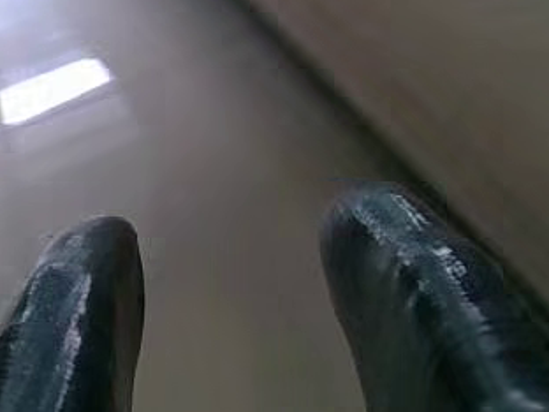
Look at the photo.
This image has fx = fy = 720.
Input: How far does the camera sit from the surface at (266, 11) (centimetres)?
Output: ~100.6 cm.
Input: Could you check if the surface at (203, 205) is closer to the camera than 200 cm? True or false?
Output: True.
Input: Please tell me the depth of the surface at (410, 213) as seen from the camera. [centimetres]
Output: ~9.1 cm.
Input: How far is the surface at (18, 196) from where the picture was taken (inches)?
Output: ~36.1 in.
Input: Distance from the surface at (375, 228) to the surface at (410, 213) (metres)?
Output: ~0.005 m.
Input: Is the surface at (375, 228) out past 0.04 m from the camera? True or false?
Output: True.
